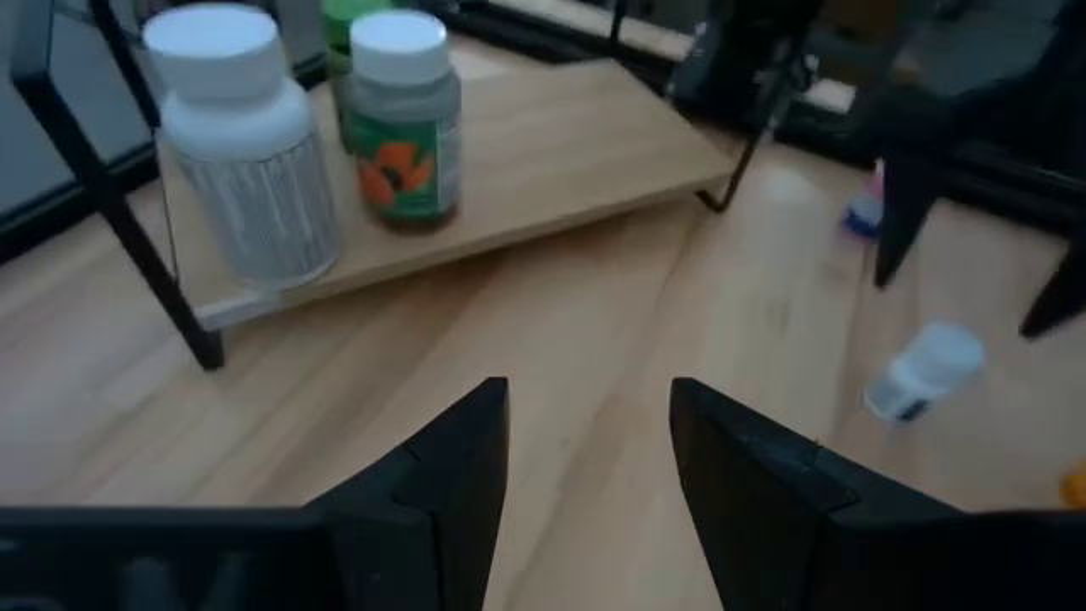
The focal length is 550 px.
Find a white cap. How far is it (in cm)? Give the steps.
Pixel: (397, 36)
Edges: (352, 47), (447, 47)
Size in the image = 447 - 352 = 95 px
Physical size ≈ 4.6 cm
Distance from the camera = focal length × physical size / size in the image = 550 × 4.6 / 95 = 26.6 cm
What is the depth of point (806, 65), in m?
0.611
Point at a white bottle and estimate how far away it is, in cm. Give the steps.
Pixel: (240, 124)
Edges: (184, 169), (312, 113)
Size in the image = √((312 - 184)² + (169 - 113)²) = 140 px
Physical size ≈ 6.2 cm
Distance from the camera = focal length × physical size / size in the image = 550 × 6.2 / 140 = 24.4 cm
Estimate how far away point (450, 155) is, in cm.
31.8
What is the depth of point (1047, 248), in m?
0.494
